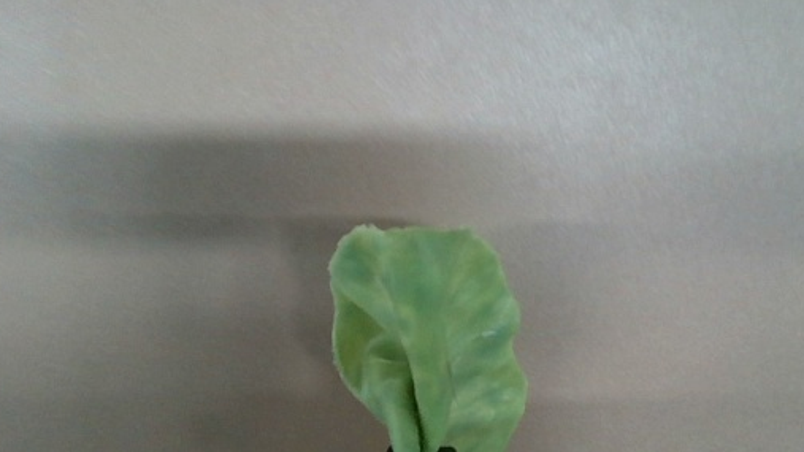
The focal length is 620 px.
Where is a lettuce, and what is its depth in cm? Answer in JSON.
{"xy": [427, 346], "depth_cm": 14.4}
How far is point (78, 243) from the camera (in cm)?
17.2
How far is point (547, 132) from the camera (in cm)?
17.3
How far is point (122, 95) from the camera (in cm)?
16.5
